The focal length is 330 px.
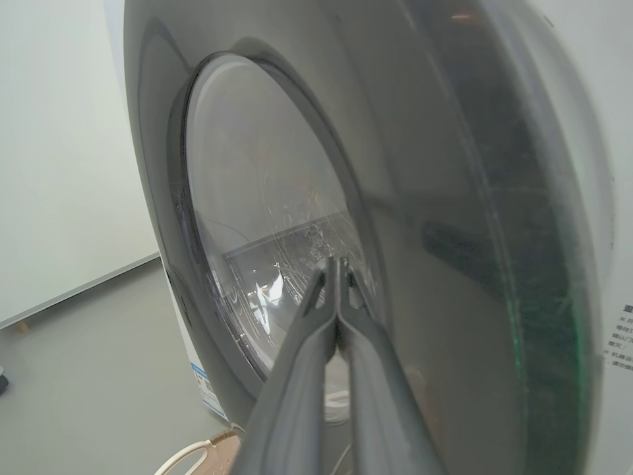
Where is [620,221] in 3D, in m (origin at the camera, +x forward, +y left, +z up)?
(0.150, -0.146, 0.007)

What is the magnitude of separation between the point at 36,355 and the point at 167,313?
0.301 metres

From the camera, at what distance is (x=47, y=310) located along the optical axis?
0.937 metres

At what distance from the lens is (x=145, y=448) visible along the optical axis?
0.559 metres

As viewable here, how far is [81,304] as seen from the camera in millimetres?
950

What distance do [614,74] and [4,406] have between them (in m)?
1.001

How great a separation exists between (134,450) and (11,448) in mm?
230

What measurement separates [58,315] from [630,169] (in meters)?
1.178

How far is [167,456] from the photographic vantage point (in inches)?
21.49

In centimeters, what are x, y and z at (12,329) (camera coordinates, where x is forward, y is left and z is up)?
(86.6, 82.1, -24.9)

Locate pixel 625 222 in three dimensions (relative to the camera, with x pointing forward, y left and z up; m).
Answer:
(0.147, -0.147, 0.007)

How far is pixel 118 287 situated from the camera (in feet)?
3.362

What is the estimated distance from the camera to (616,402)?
0.561 ft

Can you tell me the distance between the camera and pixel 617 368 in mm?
165

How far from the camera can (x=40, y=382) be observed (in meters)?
0.693

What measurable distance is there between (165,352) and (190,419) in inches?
8.19

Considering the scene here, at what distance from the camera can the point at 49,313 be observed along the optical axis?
0.921 metres
